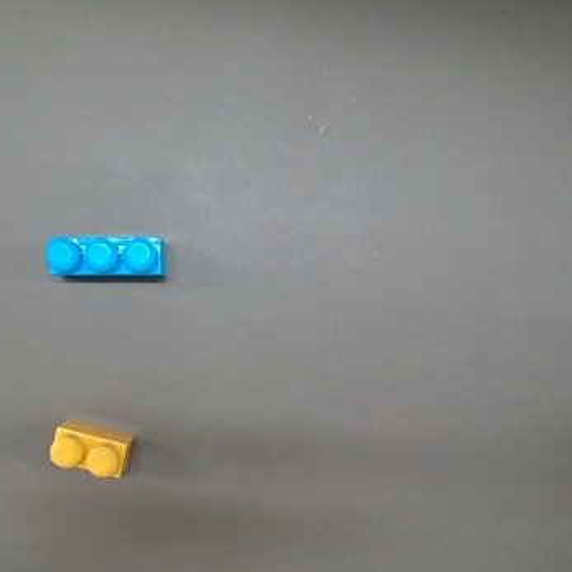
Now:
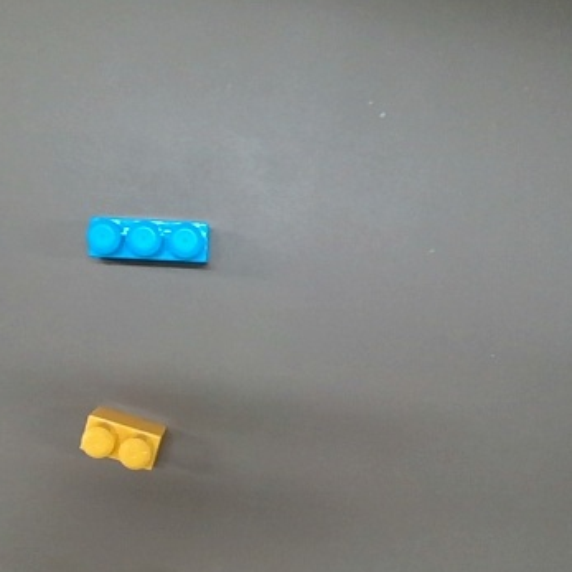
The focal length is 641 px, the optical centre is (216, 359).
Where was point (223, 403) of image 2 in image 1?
[187, 410]
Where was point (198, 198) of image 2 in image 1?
[152, 215]
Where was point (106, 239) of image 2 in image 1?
[64, 257]
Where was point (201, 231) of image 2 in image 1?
[155, 245]
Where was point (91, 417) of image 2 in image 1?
[59, 429]
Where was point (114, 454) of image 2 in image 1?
[82, 463]
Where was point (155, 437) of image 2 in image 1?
[122, 446]
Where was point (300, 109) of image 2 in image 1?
[244, 127]
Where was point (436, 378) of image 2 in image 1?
[390, 375]
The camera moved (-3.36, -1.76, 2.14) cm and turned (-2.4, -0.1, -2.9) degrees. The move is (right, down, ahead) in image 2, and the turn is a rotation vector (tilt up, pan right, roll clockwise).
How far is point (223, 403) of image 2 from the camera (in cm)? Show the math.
In image 1: (187, 410)
Lens distortion: small
Corrected for the turn = (187, 410) rotated by (2.4, 0.1, 2.9) degrees = (186, 382)
Shift in x = 186 - 223 = -37 px
Pixels from centre = 186 - 216 = -30 px
Depth = (focal length * move right - pixels from centre * move ahead) / shift = (641 * (-3.36) - (-30) * 2.14) / (-37) = (-2153.76 - (-64.2)) / (-37) = -2089.56 / (-37) = 56.5 cm
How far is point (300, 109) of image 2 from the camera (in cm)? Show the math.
In image 1: (244, 127)
Lens distortion: small
Corrected for the turn = (244, 127) rotated by (2.4, 0.1, 2.9) degrees = (258, 98)
Shift in x = 258 - 300 = -42 px
Pixels from centre = 258 - 216 = 42 px
Depth = (focal length * move right - pixels from centre * move ahead) / shift = (641 * (-3.36) - 42 * 2.14) / (-42) = (-2153.76 - 89.88) / (-42) = -2243.64 / (-42) = 53.4 cm
